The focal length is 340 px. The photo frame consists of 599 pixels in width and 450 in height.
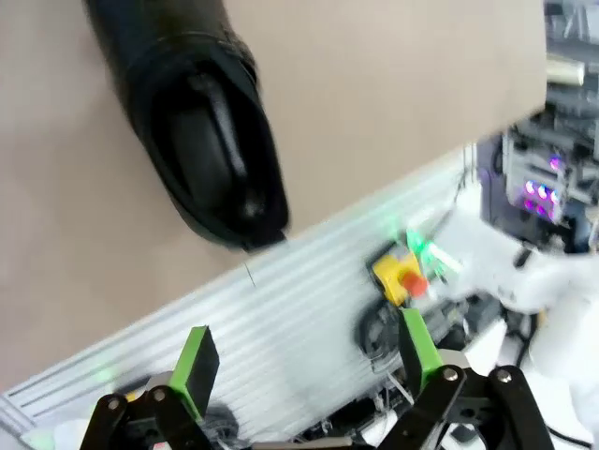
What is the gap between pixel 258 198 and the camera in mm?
182

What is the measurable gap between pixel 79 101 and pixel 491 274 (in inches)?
24.74

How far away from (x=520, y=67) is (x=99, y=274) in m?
0.619

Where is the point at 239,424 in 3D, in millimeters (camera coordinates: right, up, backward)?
(-133, -401, -617)

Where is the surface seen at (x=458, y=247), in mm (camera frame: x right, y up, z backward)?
(293, -32, -602)

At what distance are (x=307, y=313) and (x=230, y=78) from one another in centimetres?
48.8

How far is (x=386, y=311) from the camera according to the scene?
670 millimetres

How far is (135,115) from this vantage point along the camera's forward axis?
0.143 meters

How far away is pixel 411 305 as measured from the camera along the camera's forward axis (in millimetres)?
709

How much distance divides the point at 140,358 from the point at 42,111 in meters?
0.394

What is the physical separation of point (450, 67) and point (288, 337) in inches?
19.45

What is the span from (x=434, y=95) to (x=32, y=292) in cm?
44.6

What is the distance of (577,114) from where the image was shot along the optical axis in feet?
5.037

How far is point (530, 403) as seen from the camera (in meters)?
0.079

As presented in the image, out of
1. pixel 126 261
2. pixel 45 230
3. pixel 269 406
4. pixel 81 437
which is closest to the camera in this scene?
pixel 45 230

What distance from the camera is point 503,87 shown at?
415 millimetres

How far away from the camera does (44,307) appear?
8.78 inches

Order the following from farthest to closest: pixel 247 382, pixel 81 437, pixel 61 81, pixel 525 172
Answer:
pixel 525 172 > pixel 247 382 > pixel 81 437 > pixel 61 81

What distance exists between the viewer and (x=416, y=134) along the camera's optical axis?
0.358 meters

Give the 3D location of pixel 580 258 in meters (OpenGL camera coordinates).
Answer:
(0.488, -0.049, -0.456)

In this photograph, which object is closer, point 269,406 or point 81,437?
point 81,437

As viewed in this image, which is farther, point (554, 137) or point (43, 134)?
point (554, 137)

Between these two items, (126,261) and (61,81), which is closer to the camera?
(61,81)
